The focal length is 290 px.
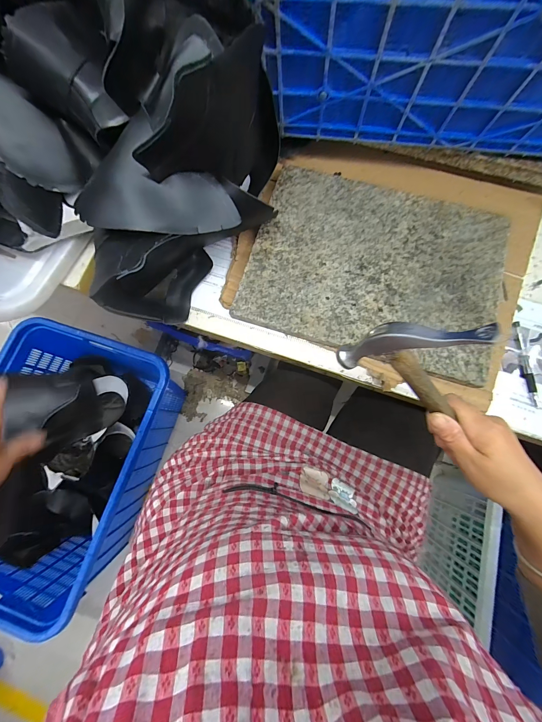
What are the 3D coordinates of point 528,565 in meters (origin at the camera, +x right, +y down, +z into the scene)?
(0.261, 0.208, 0.290)

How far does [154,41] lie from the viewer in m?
0.316

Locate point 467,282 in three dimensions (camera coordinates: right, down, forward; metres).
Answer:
(0.314, -0.125, 0.456)

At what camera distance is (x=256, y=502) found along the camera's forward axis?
0.338 meters

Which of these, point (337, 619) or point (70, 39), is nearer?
point (337, 619)

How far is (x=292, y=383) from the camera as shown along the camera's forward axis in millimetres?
567

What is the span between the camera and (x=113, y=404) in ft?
3.304

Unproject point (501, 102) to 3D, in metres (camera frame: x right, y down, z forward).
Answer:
(0.311, -0.349, 0.386)

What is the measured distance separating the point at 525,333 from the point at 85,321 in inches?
58.03

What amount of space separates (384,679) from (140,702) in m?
0.136

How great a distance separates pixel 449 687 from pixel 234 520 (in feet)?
0.626

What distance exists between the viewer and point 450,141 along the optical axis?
461 mm

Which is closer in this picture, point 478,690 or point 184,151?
point 478,690

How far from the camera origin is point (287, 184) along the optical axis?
0.502 m

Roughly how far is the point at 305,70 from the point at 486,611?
114.1cm

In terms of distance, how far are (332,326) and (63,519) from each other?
1156 mm

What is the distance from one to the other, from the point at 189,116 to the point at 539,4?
1.205 ft

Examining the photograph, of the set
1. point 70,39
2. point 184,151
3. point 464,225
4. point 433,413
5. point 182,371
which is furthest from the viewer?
point 182,371

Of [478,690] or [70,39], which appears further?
[70,39]

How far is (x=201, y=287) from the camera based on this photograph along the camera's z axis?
19.20 inches

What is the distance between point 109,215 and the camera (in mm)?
375

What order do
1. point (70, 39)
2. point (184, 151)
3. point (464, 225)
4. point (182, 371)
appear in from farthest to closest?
point (182, 371) → point (464, 225) → point (70, 39) → point (184, 151)

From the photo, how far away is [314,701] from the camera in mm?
162
